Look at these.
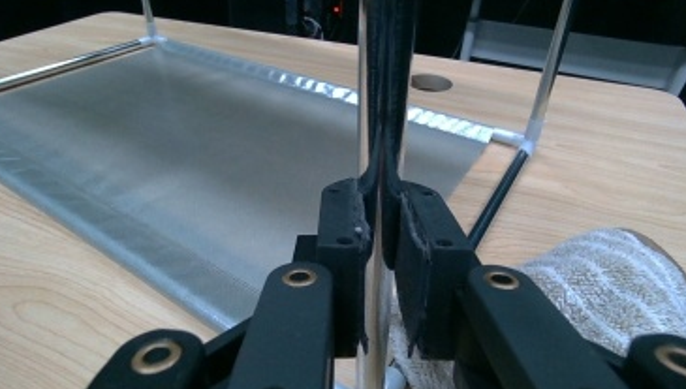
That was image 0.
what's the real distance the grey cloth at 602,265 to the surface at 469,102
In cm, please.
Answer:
28.0 centimetres
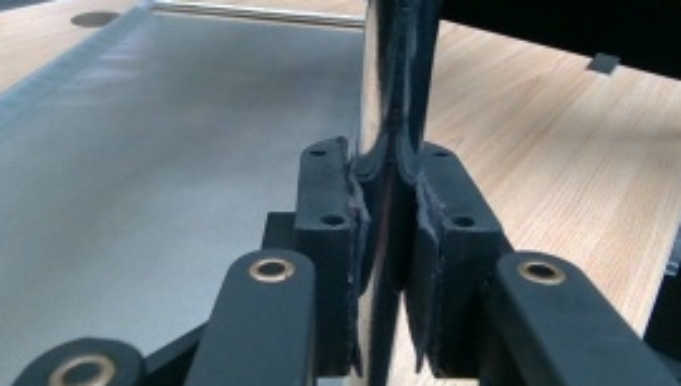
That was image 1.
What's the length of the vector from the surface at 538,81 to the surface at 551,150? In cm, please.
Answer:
11.7 centimetres
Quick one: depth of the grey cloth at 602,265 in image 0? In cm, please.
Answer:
16.0 centimetres
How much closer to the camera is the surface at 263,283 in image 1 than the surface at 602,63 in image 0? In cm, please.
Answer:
144.6 centimetres
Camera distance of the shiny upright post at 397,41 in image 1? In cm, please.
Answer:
8.0 centimetres
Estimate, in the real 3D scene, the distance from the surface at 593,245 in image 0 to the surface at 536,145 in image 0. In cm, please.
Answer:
18.8 centimetres
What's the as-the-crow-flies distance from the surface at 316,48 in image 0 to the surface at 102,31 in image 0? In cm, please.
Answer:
31.3 centimetres
